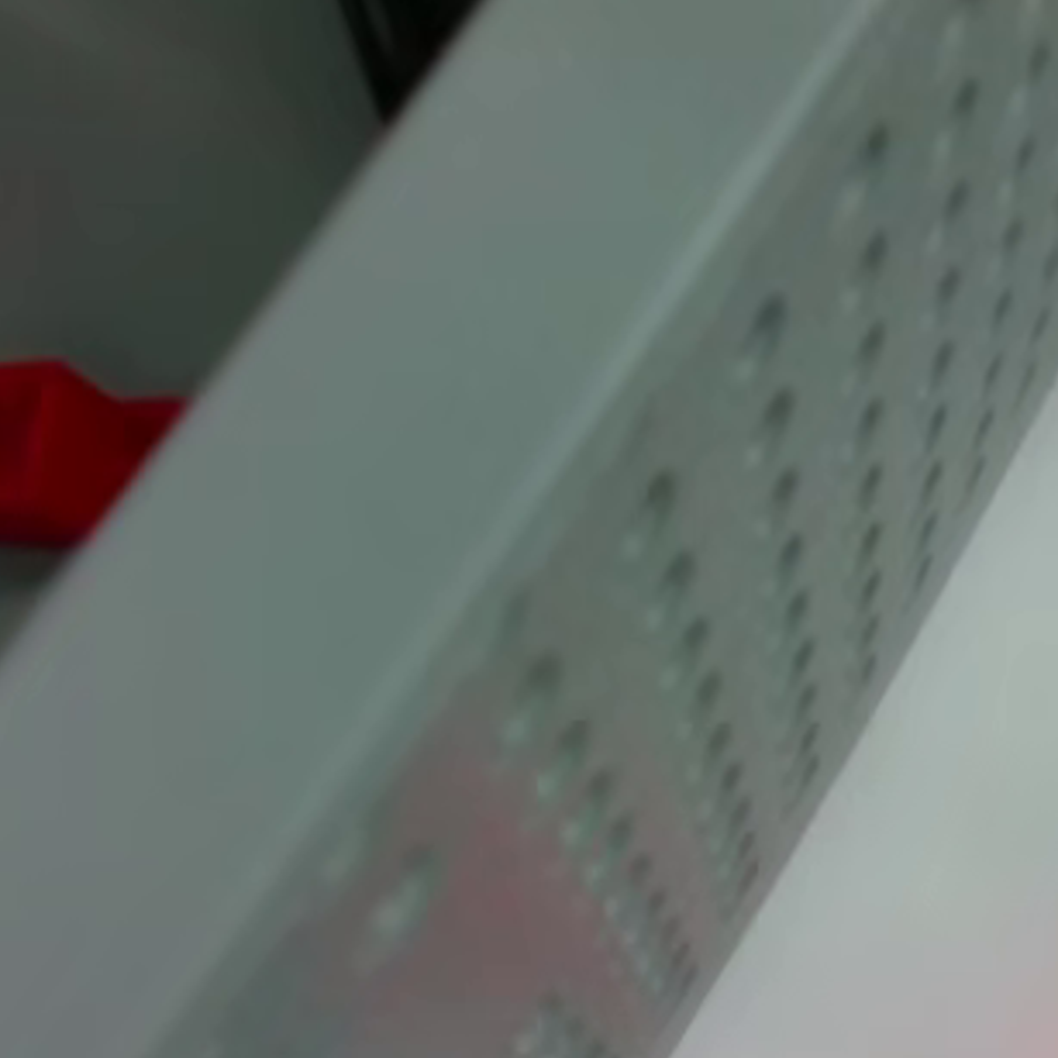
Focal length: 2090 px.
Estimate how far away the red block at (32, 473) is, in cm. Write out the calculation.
Physical size ≈ 2.0 cm
Opposite edges: (10, 541), (69, 365)
Size in pixels = sqrt((69 - 10)^2 + (541 - 365)^2) = 186 px
Depth = focal length * physical size / size in pixels = 2090 * 2.0 / 186 = 22.5 cm
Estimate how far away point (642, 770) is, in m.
0.122
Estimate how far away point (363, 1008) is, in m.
0.095
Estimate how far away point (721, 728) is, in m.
0.138
